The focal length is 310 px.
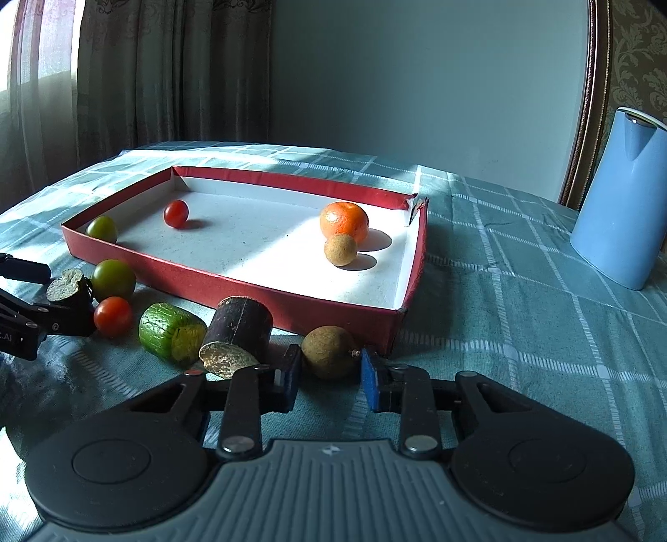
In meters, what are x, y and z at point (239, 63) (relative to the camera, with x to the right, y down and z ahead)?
(-0.375, -0.883, 1.015)

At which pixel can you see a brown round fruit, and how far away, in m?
(329, 352), 0.138 m

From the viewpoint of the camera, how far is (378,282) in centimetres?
23.8

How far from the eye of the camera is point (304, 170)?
0.472 meters

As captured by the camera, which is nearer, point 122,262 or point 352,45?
point 122,262

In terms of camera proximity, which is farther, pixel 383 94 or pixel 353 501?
pixel 383 94

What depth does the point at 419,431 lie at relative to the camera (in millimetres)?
61

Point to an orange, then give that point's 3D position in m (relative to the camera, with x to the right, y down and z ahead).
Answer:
(344, 222), at (0.011, -0.048, 0.260)

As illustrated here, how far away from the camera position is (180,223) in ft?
0.925

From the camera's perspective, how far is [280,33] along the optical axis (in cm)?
103.5

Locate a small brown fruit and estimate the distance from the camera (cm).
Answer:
[340, 249], 24.1 cm

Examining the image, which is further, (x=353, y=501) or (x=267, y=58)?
(x=267, y=58)

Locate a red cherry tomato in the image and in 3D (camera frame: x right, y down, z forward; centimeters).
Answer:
(175,214), at (-15.3, -6.4, 27.6)

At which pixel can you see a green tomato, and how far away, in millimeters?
(113, 279), 179 millimeters

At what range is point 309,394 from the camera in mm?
146

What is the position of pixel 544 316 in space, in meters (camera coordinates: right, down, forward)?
(0.177, 0.031, 0.214)

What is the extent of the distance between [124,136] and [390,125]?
0.943 metres

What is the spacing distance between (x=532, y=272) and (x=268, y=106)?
1325 mm

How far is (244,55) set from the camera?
1018mm

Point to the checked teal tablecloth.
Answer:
(520, 292)

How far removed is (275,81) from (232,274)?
50.58 inches

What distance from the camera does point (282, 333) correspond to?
185 millimetres

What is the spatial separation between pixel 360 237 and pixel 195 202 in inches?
8.19
